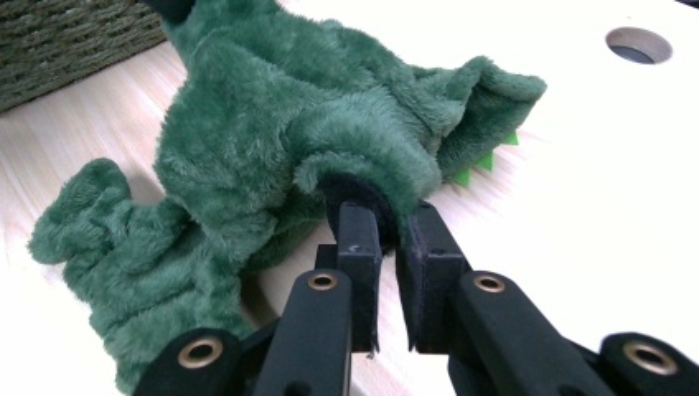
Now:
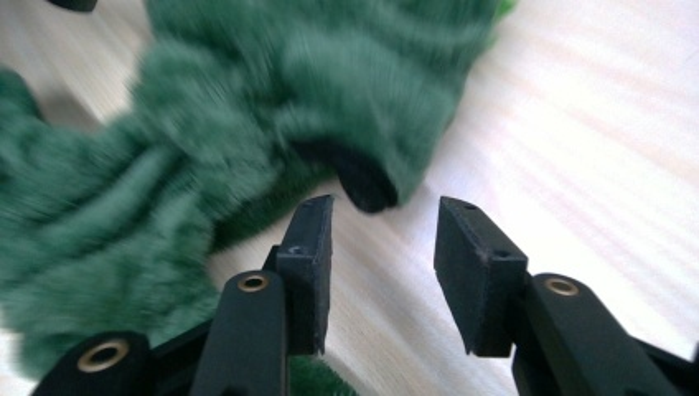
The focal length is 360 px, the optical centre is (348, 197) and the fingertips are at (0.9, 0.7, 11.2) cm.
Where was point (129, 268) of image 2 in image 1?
[185, 314]
